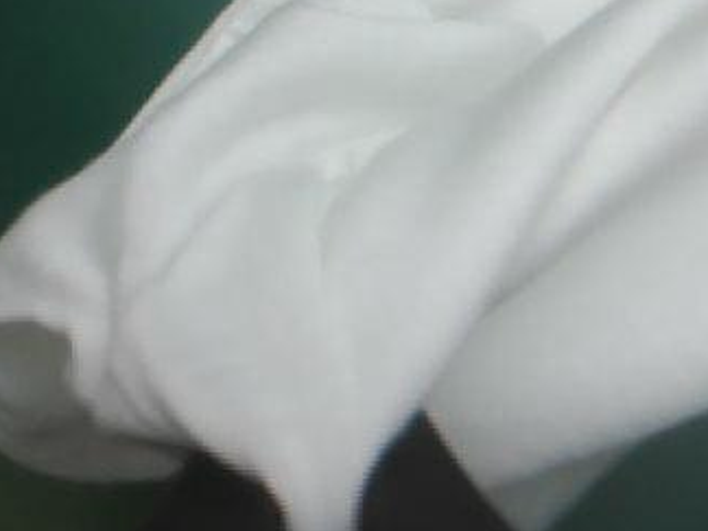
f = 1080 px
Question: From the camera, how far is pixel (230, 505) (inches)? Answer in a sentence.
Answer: In camera coordinates, pixel (230, 505) has a depth of 3.4 in.

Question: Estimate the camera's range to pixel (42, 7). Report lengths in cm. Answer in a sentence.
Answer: The range from the camera to pixel (42, 7) is 24.8 cm.

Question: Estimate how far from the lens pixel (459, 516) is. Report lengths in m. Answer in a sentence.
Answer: Pixel (459, 516) is at a depth of 0.086 m.

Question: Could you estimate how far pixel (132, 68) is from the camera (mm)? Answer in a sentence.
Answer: From where the picture was taken, pixel (132, 68) is about 246 mm away.

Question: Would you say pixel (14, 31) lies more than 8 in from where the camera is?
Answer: yes

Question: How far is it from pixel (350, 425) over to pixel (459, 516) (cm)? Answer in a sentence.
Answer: The distance separating pixel (350, 425) and pixel (459, 516) is roughly 1.7 cm.

